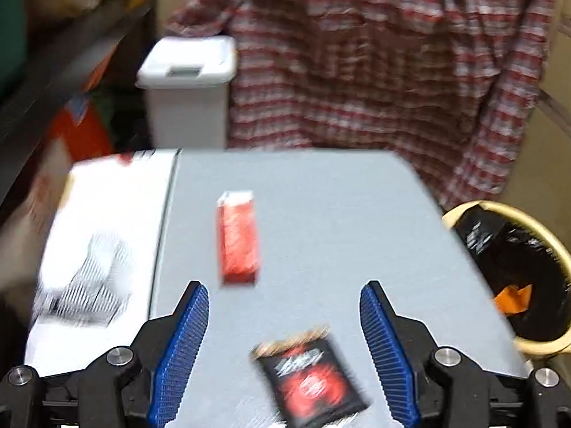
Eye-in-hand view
(1) Is the red packet too wide for fingers limited to a 20 mm opening?
Solution: Yes.
(2) Going from the black-and-red wrapper located at (312,386) to the red packet located at (237,245), what are the camera-frame left/right, up/down and forward/back distances? A rough figure will do.
Solution: Left: 69 mm, then up: 107 mm, then forward: 81 mm.
